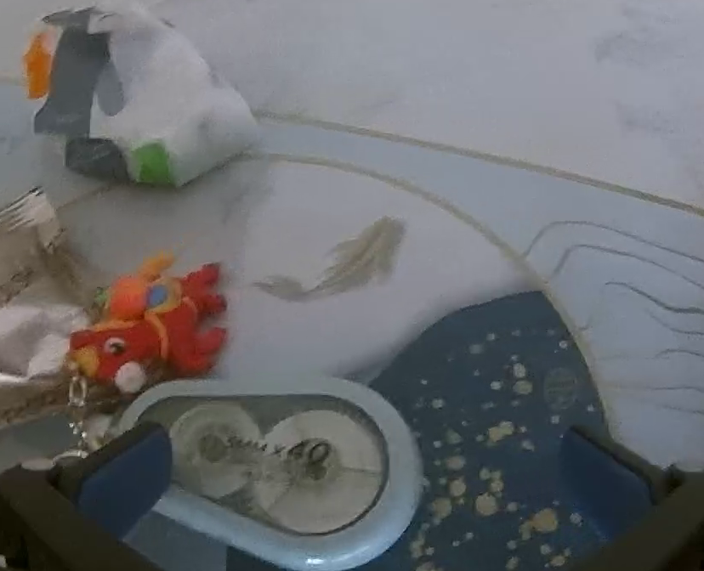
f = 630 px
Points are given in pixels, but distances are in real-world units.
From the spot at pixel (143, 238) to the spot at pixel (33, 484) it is 14.9 cm.
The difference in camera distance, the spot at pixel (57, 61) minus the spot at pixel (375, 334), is 3.7 cm.
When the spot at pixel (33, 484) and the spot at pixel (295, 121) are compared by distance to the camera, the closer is the spot at pixel (33, 484).
